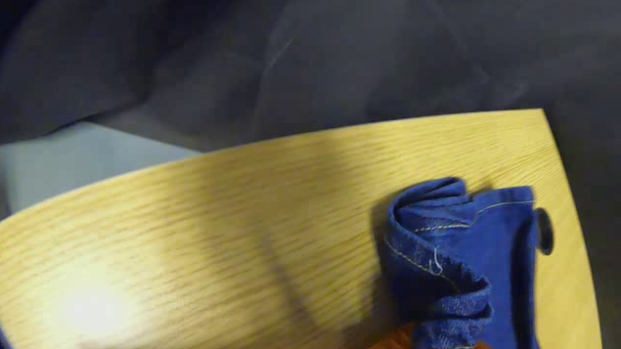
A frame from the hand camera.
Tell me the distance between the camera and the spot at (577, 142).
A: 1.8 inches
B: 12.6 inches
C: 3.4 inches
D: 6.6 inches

B: 12.6 inches

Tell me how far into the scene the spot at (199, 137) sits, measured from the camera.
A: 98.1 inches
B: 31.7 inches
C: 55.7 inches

B: 31.7 inches

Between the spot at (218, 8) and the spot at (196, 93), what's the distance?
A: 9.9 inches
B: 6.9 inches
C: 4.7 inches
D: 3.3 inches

A: 9.9 inches

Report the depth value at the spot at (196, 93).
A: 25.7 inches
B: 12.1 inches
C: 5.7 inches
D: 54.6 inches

A: 25.7 inches

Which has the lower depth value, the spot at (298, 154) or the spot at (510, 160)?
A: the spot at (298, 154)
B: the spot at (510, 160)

A: the spot at (298, 154)

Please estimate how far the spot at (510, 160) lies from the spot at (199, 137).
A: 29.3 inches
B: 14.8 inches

A: 29.3 inches

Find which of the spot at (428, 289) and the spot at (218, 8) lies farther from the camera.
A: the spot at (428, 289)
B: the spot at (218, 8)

B: the spot at (218, 8)

